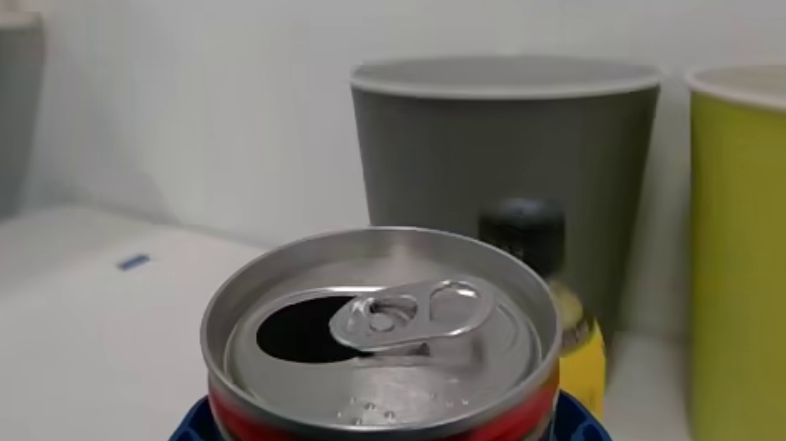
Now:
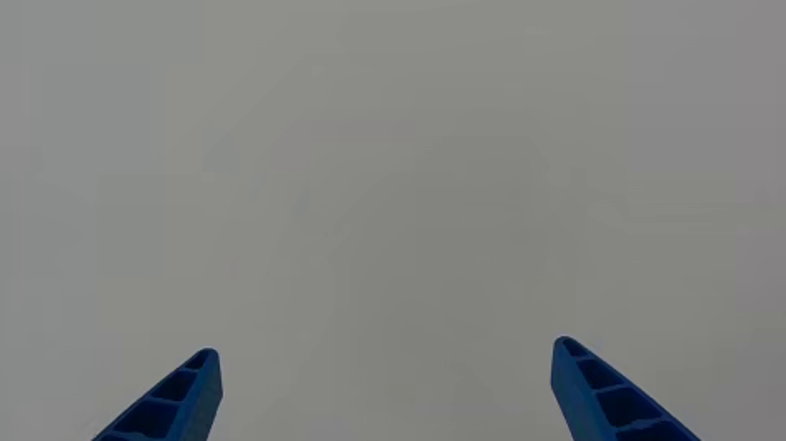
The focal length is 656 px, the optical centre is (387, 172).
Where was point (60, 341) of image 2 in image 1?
out of view
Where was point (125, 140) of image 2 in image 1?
out of view
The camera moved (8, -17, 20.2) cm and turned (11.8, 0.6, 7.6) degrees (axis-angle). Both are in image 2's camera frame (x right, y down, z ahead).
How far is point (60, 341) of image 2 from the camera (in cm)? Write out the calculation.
Same point in image 1: out of view, so can't triangulate
Depth by eye ≈ 42.7 cm
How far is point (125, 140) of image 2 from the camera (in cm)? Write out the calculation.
Same point in image 1: out of view, so can't triangulate
Depth by eye ≈ 39.6 cm
